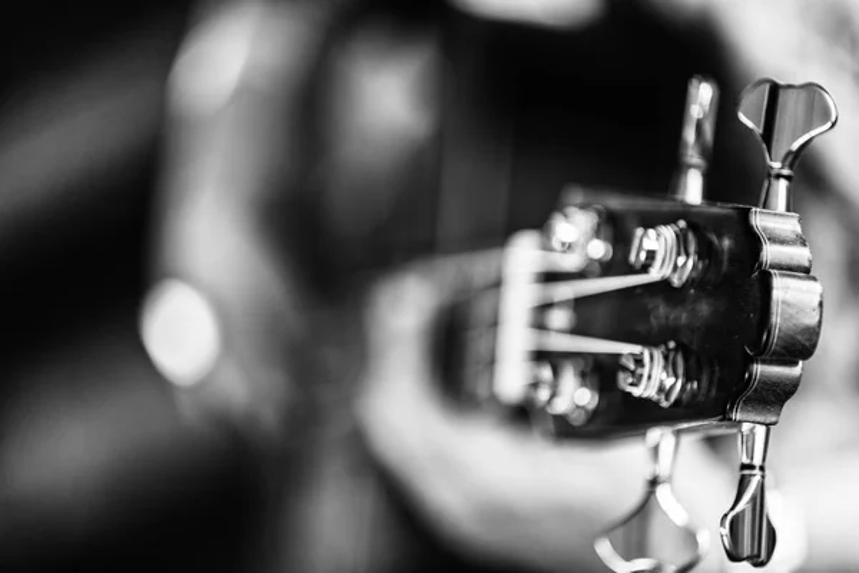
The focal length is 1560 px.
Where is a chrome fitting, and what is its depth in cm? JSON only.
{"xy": [666, 252], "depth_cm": 52.7}
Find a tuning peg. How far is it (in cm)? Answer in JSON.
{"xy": [750, 503], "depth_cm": 48.1}
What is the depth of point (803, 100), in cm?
49.2
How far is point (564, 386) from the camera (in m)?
0.643
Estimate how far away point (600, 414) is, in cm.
60.1
